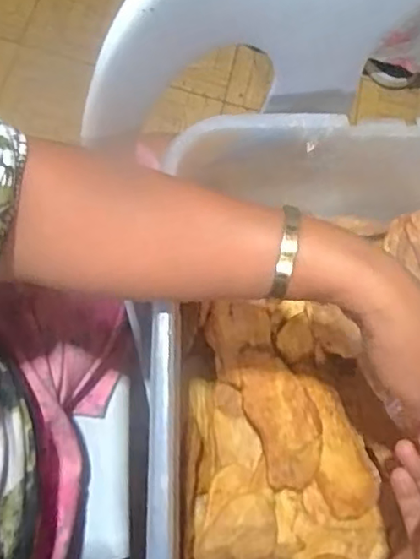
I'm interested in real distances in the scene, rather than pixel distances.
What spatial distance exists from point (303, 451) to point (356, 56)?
32.0cm

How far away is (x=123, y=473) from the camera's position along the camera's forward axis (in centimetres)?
57.6

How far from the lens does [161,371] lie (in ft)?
1.211

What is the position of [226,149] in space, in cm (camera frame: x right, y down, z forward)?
(1.2, -9.8, 42.1)

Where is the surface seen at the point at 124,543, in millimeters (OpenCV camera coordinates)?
(-78, 222, 560)

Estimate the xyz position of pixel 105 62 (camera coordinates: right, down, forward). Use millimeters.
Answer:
(-60, -124, 310)

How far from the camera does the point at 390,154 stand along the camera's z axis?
1.508 ft

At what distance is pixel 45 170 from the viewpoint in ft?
1.003

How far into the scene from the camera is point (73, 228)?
0.303m

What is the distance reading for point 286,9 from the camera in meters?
0.352

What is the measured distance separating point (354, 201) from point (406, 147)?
0.098 meters

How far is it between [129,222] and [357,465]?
0.309 m

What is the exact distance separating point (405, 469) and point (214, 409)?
18.1 cm

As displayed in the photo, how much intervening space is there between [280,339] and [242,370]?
4.7 cm

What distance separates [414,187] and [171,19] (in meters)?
0.291

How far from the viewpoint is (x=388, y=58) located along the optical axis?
101.5 cm

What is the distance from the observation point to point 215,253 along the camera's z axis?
0.321 meters

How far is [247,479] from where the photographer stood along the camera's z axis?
0.538 m
